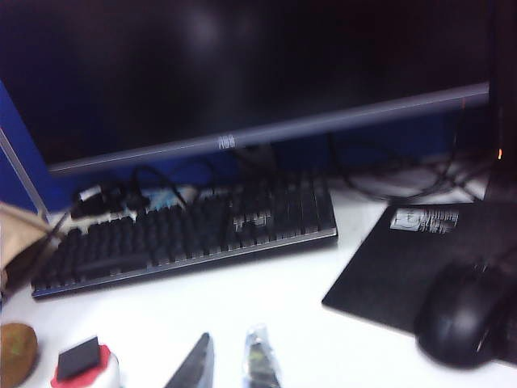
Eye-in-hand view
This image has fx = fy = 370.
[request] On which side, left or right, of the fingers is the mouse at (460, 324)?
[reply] Going by the photo, right.
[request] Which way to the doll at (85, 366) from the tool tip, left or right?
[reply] Left for the doll at (85, 366).
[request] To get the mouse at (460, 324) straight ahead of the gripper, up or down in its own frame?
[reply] It's down in the gripper's frame.
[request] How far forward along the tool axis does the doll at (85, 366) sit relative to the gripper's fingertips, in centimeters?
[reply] The doll at (85, 366): 12.4 centimeters.
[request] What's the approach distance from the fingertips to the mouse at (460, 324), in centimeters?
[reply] Roughly 13.0 centimeters ahead of the tips.
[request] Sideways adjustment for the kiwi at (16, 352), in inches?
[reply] Roughly 9.9 inches to the left.
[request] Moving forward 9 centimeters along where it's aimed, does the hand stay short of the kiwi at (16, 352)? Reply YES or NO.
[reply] YES
